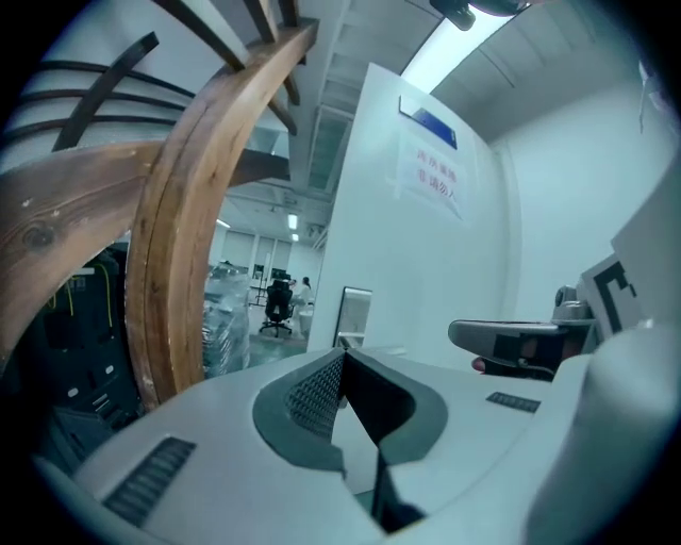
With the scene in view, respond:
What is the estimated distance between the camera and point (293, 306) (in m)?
3.458

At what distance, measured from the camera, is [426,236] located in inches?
15.83

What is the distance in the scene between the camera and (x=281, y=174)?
1.457 m

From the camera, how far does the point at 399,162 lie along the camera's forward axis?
37.0cm

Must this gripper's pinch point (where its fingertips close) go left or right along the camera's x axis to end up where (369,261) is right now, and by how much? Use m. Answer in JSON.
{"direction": "right", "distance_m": 0.054}

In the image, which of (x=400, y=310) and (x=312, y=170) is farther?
(x=312, y=170)

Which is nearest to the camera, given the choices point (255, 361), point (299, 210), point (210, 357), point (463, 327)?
point (463, 327)

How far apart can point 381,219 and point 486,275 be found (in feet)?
1.717

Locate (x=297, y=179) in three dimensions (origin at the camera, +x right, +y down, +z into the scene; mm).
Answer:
(-608, -1263, 1984)

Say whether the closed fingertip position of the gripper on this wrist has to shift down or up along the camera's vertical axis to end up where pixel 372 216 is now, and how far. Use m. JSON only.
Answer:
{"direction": "up", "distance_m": 0.179}

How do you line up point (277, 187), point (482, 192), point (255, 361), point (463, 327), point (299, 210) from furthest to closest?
1. point (299, 210)
2. point (277, 187)
3. point (255, 361)
4. point (482, 192)
5. point (463, 327)

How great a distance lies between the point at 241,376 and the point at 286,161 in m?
1.995

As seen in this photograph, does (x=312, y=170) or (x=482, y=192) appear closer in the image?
(x=482, y=192)

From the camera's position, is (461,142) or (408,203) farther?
(461,142)

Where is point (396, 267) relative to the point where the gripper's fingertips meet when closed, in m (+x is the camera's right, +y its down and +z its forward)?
(0.123, -0.063, 0.266)

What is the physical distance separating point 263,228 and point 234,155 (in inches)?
137.24

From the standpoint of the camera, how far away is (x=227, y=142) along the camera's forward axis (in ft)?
0.911

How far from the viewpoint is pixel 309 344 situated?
0.323 m

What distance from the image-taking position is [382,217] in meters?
0.360

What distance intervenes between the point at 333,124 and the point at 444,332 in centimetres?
176.9

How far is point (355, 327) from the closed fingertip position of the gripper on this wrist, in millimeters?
248

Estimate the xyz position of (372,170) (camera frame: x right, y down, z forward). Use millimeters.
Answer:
(75, -244, 348)

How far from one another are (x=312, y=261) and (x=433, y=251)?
328.7cm

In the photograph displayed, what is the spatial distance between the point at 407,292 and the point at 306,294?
3298 millimetres

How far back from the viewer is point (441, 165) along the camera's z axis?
419 millimetres

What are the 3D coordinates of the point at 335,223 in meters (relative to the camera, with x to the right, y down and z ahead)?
(-0.013, -0.102, 0.328)

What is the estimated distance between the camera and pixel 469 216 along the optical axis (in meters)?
0.467
